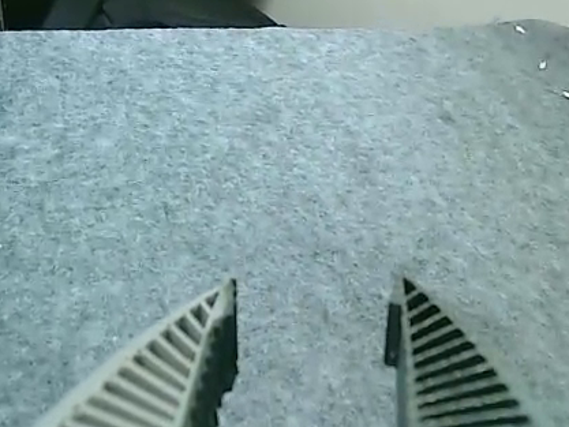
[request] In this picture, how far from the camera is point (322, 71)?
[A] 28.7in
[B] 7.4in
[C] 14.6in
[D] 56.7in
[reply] C
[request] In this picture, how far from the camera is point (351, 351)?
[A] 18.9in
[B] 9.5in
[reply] B
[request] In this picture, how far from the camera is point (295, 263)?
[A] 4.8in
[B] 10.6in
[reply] B
